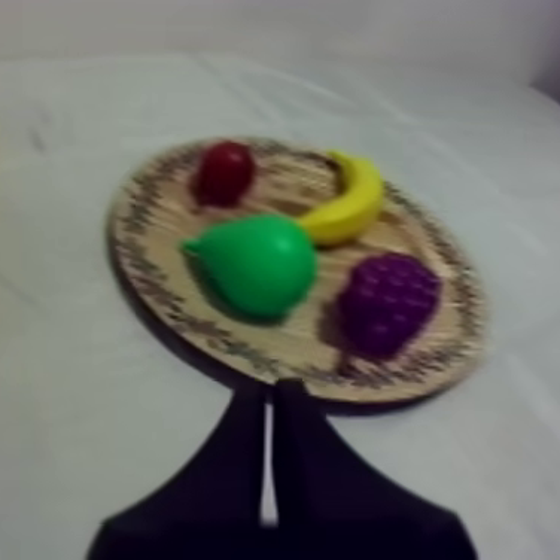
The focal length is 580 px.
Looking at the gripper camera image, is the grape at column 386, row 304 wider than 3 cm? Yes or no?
yes

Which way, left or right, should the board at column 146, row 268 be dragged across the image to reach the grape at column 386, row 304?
right

